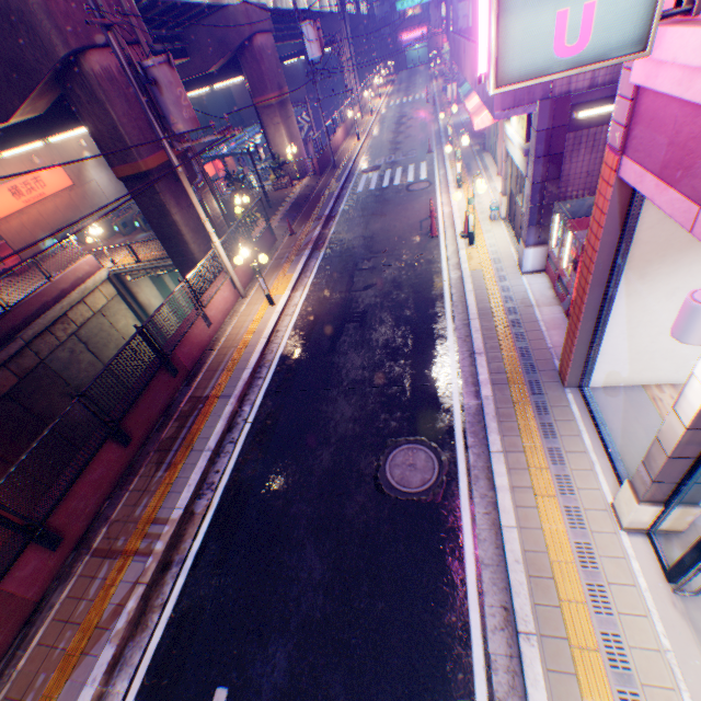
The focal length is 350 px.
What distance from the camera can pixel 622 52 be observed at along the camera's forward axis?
3.21 m

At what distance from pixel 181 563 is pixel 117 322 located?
59.0ft

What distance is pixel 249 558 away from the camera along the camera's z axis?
6527 mm

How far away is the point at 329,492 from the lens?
23.4 feet

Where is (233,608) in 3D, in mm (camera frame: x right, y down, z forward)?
(-1985, 4390, 5965)

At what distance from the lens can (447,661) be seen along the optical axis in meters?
4.86

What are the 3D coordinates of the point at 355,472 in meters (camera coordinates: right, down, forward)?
(0.10, 2.55, 7.31)

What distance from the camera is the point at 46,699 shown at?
5.45m

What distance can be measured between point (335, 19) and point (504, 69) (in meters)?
53.7

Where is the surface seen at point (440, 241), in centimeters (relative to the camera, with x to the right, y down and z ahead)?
(357, -431, 1385)

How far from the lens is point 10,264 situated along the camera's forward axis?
22547 millimetres

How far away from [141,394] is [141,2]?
1574 cm

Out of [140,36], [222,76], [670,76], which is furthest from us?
[222,76]

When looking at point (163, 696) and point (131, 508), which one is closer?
point (163, 696)

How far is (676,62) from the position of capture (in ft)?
10.2

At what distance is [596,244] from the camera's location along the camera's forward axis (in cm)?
530

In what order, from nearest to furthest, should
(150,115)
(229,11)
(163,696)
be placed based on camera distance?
(163,696) < (150,115) < (229,11)

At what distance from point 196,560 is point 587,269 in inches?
343

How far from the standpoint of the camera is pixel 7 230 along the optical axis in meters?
22.3

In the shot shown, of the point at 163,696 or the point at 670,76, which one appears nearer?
the point at 670,76

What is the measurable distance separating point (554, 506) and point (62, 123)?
17918 millimetres

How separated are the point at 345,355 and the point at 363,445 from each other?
10.2 feet

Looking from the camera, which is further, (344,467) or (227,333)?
(227,333)
